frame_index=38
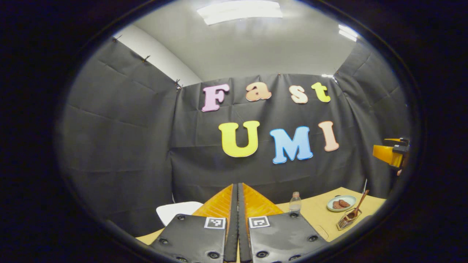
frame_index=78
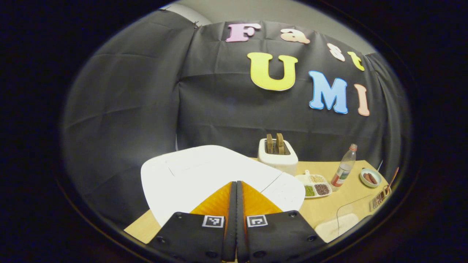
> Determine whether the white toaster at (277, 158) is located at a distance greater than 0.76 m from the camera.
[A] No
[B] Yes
A
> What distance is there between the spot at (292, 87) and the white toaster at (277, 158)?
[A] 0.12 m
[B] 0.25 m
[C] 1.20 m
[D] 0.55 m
D
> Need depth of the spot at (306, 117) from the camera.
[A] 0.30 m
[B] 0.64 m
B
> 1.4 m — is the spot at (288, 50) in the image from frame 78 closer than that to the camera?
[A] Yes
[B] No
A
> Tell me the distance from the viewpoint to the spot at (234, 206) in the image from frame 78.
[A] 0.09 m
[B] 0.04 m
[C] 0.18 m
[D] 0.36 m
A
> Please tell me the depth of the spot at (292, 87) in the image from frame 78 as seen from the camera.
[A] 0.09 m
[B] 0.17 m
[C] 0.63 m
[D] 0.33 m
C
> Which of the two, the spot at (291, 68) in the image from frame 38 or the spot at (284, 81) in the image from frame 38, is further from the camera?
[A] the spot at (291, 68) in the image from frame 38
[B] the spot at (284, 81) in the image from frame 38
A
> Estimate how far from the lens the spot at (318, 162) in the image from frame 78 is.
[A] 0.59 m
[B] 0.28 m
A
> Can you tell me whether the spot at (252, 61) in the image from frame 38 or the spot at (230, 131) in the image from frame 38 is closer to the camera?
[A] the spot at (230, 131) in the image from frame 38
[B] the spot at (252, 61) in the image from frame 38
A
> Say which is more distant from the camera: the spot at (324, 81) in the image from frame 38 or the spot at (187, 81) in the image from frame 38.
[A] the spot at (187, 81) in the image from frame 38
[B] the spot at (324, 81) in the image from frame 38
A
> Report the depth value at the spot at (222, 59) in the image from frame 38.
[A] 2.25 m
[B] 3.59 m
A
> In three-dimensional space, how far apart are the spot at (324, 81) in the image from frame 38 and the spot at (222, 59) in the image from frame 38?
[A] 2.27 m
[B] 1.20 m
A
